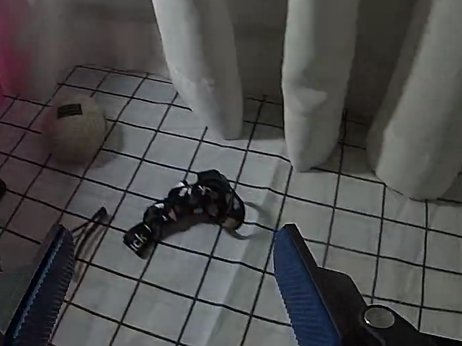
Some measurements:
With the gripper camera view in mind, would the beige ball seen at (75,130) be wider than 10 cm? Answer in JSON.
Answer:
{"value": false}
The camera is staying still. Which way should the beige ball seen at (75,130) move so it's centred from side to side in the photo? Answer in JSON.
Answer:
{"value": "right"}
